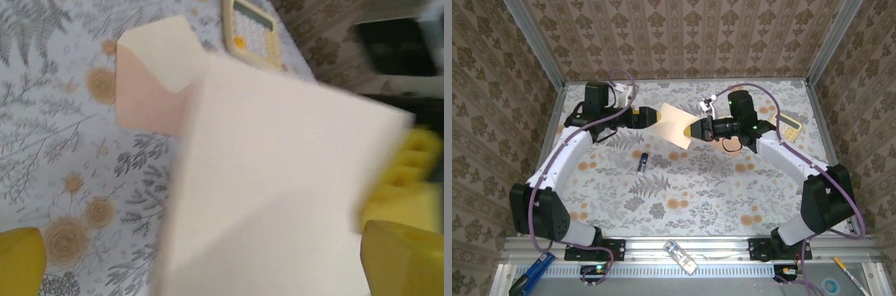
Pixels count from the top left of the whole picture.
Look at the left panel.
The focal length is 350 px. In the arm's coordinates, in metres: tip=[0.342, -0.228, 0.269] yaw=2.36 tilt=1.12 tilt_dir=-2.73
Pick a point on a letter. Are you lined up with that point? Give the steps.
Letter: pixel (261, 194)
Where the gripper would land, going straight down: (162, 251)
Offset right in the picture: about 0.035 m
Offset up in the picture: about 0.021 m
Picture right, in the arm's axes = (cos(yaw), sin(yaw)) = (cos(2.36), sin(2.36)) = (-0.710, 0.704)
Picture up, in the arm's axes = (-sin(yaw), cos(yaw)) = (-0.704, -0.710)
Move = offset right * picture right + offset up * picture up = 0.035 * (-0.710, 0.704) + 0.021 * (-0.704, -0.710) = (-0.040, 0.010) m
New position = tip + move = (0.342, -0.228) + (-0.040, 0.010) = (0.302, -0.218) m
Distance to move = sqrt((-0.040)^2 + 0.010^2) = 0.041 m
Lined up (within 0.02 m)? 0.041 >= 0.02, so no
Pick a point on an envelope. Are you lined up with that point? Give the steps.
Envelope: pixel (147, 92)
Where the gripper would land, going straight down: (162, 251)
Offset right in the picture: about 0.109 m (measured in the arm's xy plane; from this camera angle, the point appears left of the landing spot)
Offset up in the picture: about 0.228 m
Picture right, in the arm's axes = (cos(yaw), sin(yaw)) = (cos(2.36), sin(2.36)) = (-0.710, 0.704)
Picture up, in the arm's axes = (-sin(yaw), cos(yaw)) = (-0.704, -0.710)
Move = offset right * picture right + offset up * picture up = 0.109 * (-0.710, 0.704) + 0.228 * (-0.704, -0.710) = (-0.238, -0.085) m
New position = tip + move = (0.342, -0.228) + (-0.238, -0.085) = (0.104, -0.313) m
Distance to move = sqrt((-0.238)^2 + (-0.085)^2) = 0.253 m
Lined up (within 0.02 m)? 0.253 >= 0.02, so no
